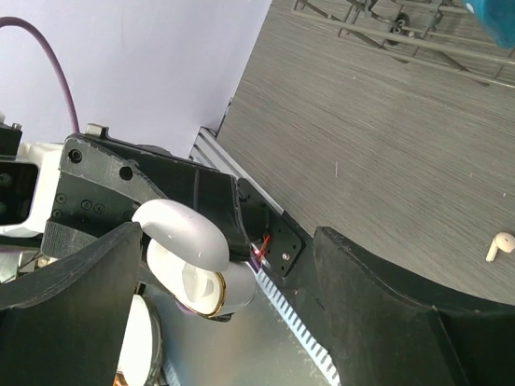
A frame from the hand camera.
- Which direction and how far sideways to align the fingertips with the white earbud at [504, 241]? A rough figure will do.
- right: 0.24 metres
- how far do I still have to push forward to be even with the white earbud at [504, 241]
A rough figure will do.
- 0.09 metres
